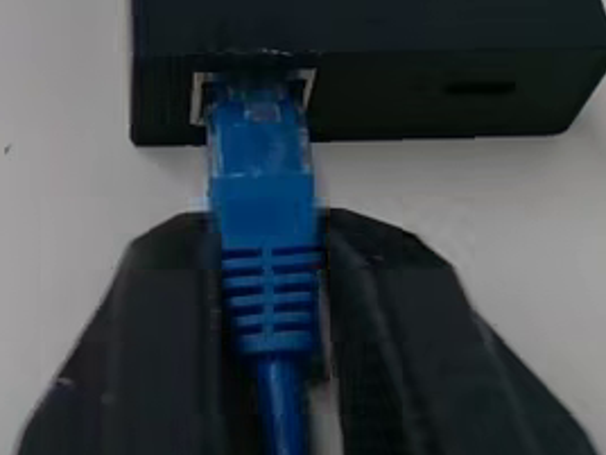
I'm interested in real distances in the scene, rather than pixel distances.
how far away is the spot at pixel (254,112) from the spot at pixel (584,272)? Taking depth into account, the spot at pixel (584,272) and the spot at pixel (254,112) are 47 millimetres apart.
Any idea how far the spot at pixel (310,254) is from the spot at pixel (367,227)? The spot at pixel (310,254) and the spot at pixel (367,227) are 6 millimetres apart.
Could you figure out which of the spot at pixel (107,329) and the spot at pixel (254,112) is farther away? Between the spot at pixel (107,329) and the spot at pixel (254,112), the object deeper in the scene is the spot at pixel (254,112).
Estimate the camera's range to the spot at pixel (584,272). Relative to the camera, the spot at pixel (584,272) sits at a depth of 118 millimetres.
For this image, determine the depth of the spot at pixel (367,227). In this image, the depth of the spot at pixel (367,227) is roughly 92 millimetres.
